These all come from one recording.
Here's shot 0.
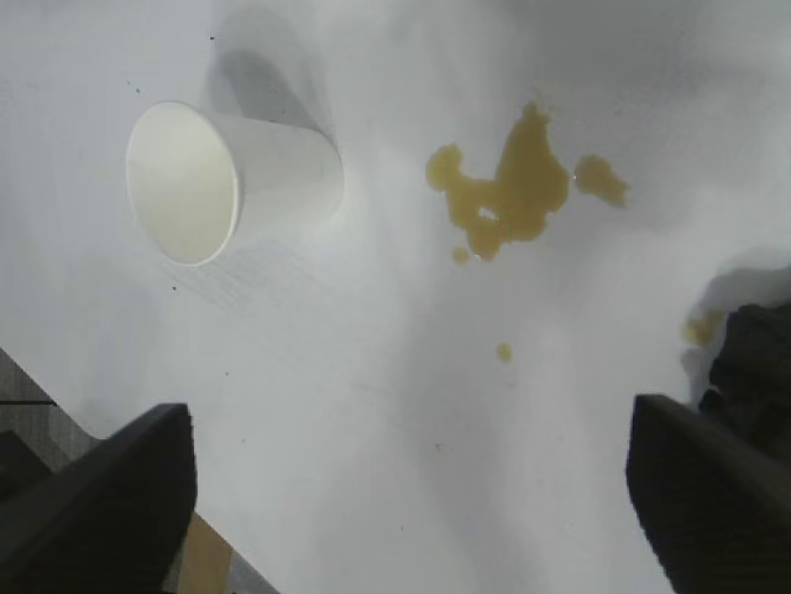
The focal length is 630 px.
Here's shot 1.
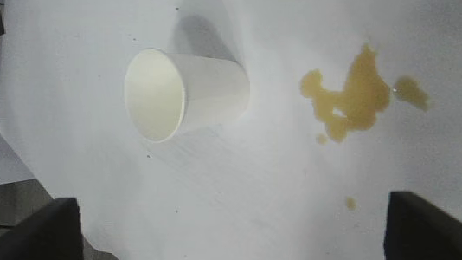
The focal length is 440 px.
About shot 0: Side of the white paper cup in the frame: left.
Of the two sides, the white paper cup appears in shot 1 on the left.
